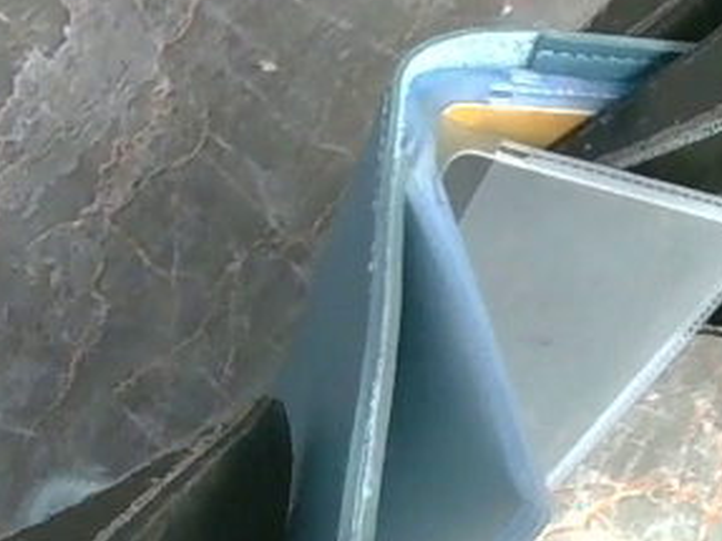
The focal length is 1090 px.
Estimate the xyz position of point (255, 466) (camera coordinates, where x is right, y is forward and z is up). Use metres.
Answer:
(-0.012, 0.134, -0.023)

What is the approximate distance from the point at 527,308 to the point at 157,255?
0.267 ft

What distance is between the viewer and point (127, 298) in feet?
0.72

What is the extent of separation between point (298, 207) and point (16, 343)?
6.6 centimetres

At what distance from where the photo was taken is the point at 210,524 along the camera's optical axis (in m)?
0.12

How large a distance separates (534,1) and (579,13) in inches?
0.73

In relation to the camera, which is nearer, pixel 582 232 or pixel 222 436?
pixel 222 436

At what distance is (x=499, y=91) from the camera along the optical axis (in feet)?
0.55

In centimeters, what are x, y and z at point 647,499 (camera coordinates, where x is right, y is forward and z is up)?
(8.0, 29.6, -6.4)

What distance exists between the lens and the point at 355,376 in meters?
0.13

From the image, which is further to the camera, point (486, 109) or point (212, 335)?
point (212, 335)

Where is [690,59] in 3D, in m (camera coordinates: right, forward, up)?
(0.051, 0.162, 0.033)

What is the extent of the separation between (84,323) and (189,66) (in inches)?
2.27

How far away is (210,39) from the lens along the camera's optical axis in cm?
23.8

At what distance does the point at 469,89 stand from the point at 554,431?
0.07 metres

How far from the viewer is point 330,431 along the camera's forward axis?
0.14 metres

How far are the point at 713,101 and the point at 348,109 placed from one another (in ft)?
0.37

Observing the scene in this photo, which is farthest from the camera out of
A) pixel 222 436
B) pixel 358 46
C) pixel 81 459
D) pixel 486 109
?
pixel 358 46

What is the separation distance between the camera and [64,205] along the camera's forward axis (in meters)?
0.22

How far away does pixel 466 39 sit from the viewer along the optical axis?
16.2 cm

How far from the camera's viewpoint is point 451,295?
0.417 feet

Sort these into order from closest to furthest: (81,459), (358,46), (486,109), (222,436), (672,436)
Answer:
(222,436), (486,109), (81,459), (358,46), (672,436)

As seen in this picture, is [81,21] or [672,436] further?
[672,436]
